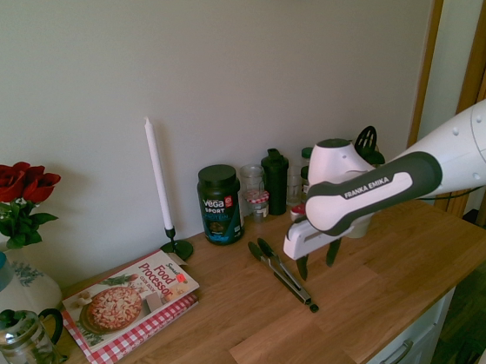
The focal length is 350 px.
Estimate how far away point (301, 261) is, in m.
0.805
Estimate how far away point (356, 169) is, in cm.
65.2
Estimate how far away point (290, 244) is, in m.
0.743
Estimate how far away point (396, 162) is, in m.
0.494
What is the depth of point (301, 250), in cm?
76.1
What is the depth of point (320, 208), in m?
0.591
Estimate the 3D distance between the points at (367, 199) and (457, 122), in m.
0.162
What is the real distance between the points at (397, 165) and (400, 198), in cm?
4.8
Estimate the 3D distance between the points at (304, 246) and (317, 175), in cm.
16.8
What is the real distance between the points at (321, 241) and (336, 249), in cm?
8.8
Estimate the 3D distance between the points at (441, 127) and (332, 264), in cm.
48.7
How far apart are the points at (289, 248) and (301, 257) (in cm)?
5.7
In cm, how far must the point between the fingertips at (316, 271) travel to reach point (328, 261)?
4.2
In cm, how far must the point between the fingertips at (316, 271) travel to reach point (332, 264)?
4.7
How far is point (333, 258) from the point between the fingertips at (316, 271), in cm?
5.5
